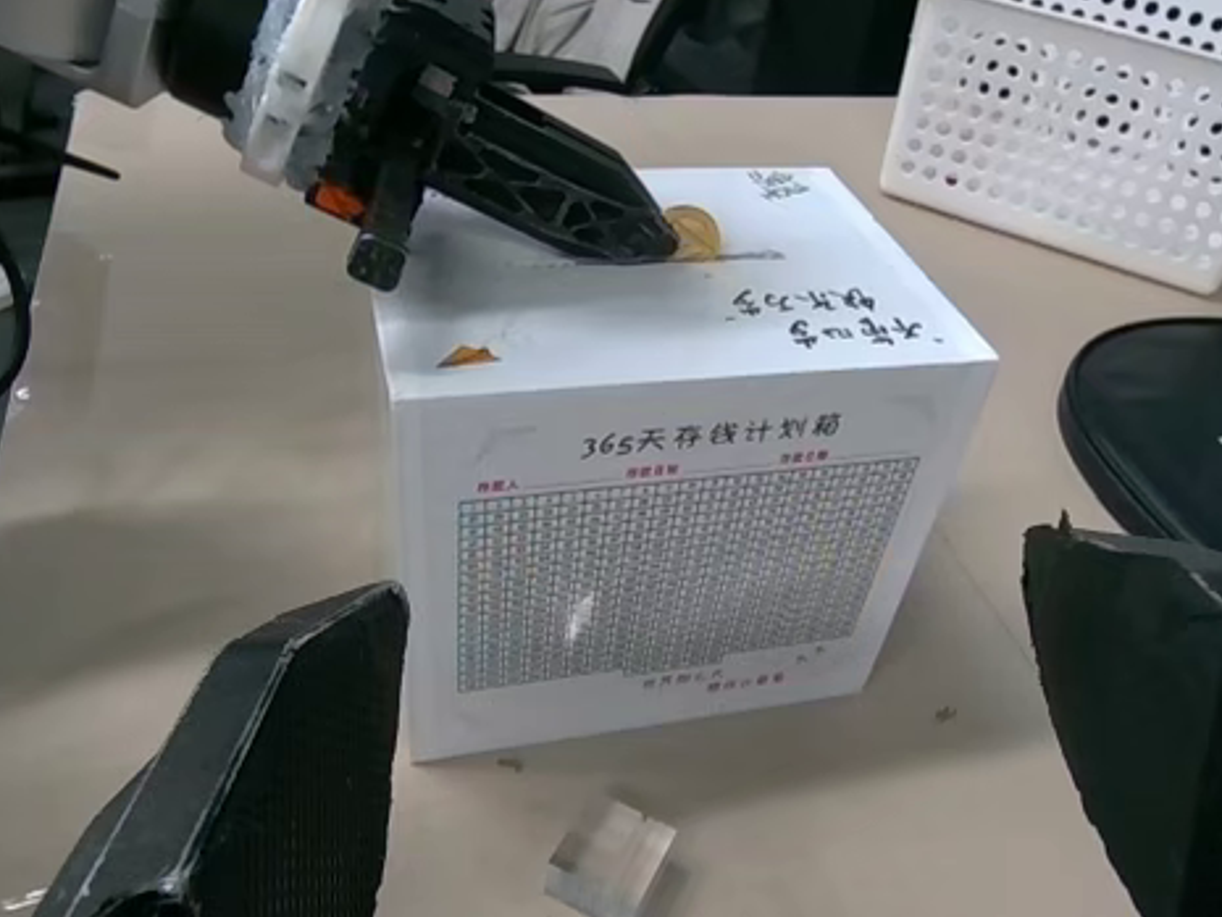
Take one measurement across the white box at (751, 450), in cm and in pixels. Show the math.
Real size ≈ 16.0 cm
Opposite edges: (396, 475), (967, 435)
Size in the image = √((967 - 396)² + (475 - 435)²) = 572 px
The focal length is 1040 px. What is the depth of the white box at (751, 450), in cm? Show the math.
Depth = focal length · real size / size in the image = 1040 · 16.0 / 572 = 29.1 cm
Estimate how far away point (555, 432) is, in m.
0.260
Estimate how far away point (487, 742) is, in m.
0.324
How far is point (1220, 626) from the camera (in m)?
0.070
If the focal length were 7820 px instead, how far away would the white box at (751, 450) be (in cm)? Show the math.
Depth = focal length · real size / size in the image = 7820 · 16.0 / 572 = 218.7 cm
